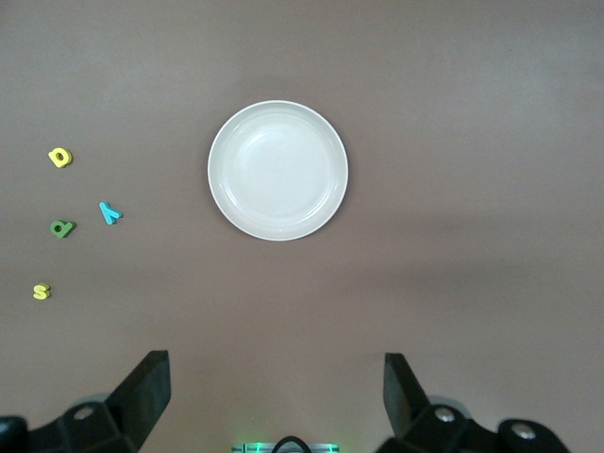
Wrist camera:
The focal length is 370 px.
For this image, determine the depth of the point at (460,74). [m]

around 0.510 metres

What is the depth value of the point at (238,222) in m?

around 0.539 metres

Guess how far the point at (168,290) is from the lens. [m]

around 0.585 metres

Out of the point at (214,277) and the point at (388,23), which is closer in?

the point at (388,23)

